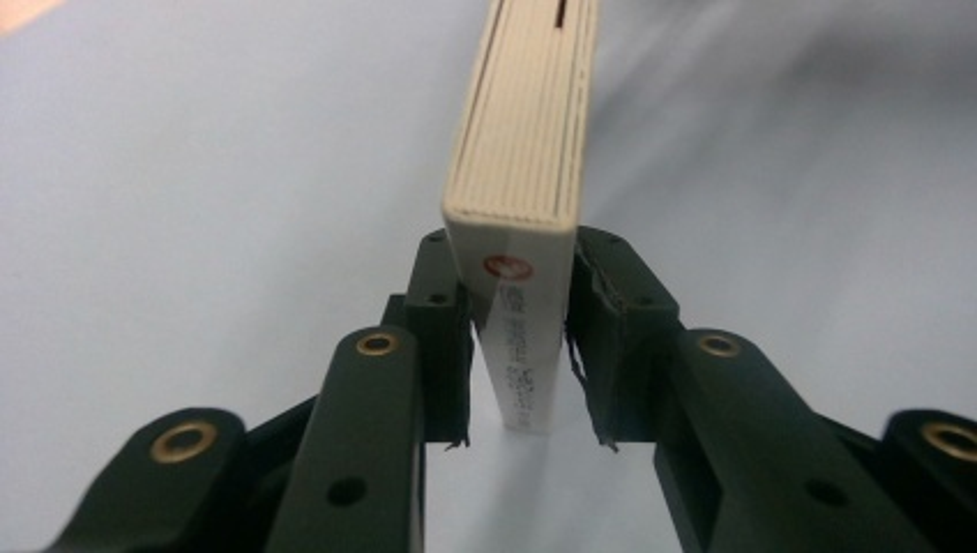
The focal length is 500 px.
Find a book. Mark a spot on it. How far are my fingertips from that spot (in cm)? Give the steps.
Where the fingertips would meet: pixel (531, 310), depth ≈ 11.4 cm
Book: pixel (524, 139), depth ≈ 7.0 cm
Ahead = object depth − fingertip depth = 7.0 − 11.4 = -4.4 cm
Right of the fingertips ≈ -0.5 cm
Down from the fingertips ≈ -2.7 cm
Total distance = √(ahead² + right² + down²) = √((-4.4)² + (-0.5)² + (-2.7)²) = 5.2 cm
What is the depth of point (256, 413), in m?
0.18
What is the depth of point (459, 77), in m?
0.26
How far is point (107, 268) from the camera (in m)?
0.21
